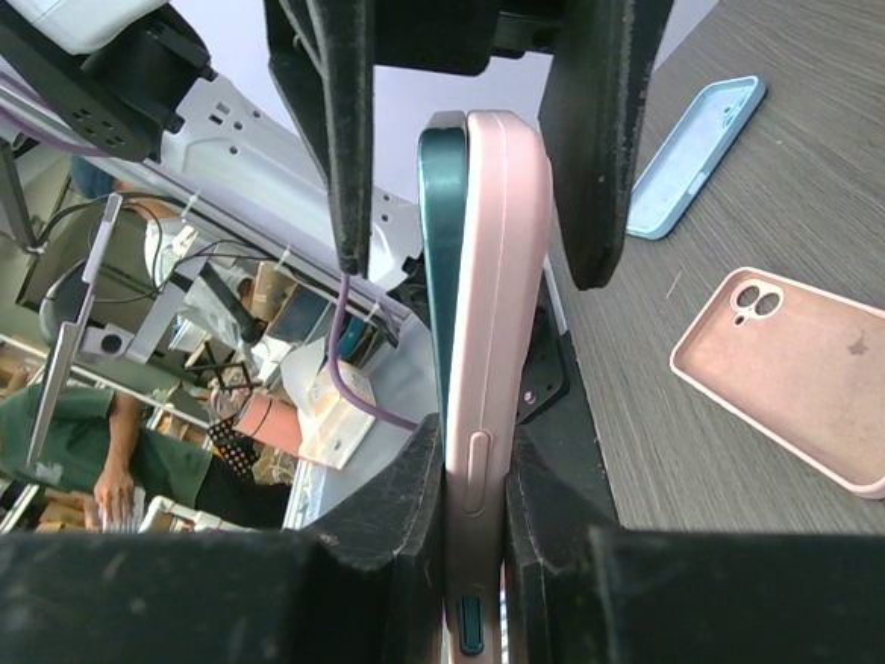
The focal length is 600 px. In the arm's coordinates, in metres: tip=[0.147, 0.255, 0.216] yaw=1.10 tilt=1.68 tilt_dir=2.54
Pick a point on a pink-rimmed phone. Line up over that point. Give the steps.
Pink-rimmed phone: at (509, 175)
Spot straight below the gripper: (859, 661)
Gap right in the image ≈ 0.061 m (as if seen from straight overhead; perspective puts the point's pixel left of the landing spot)
Gap up in the image ≈ -0.019 m (as if seen from straight overhead; perspective puts the point's pixel above the landing spot)
Image right, in the arm's axes = (cos(yaw), sin(yaw)) = (cos(1.10), sin(1.10)) = (0.454, 0.891)
Image up, in the arm's axes = (-sin(yaw), cos(yaw)) = (-0.891, 0.454)
Move = gap right × image right + gap up × image up = 0.061 × (0.454, 0.891) + (-0.019) × (-0.891, 0.454) = (0.045, 0.046) m
New position = tip + move = (0.147, 0.255) + (0.045, 0.046) = (0.192, 0.301) m
Distance to move = √(0.045² + 0.046²) = 0.064 m
Lined up to begin with (within 0.02 m)? 0.064 ≥ 0.02, so no
